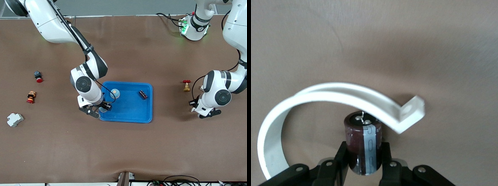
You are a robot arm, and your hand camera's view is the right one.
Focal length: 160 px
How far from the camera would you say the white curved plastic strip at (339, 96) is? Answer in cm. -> 12.0 cm
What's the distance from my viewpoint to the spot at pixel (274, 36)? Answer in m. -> 0.138 m
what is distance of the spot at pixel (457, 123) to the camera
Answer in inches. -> 5.6 in
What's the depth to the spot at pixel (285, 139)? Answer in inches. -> 6.9 in
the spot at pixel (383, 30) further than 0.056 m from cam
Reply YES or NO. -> YES
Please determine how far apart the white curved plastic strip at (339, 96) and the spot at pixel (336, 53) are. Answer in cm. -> 3.9 cm
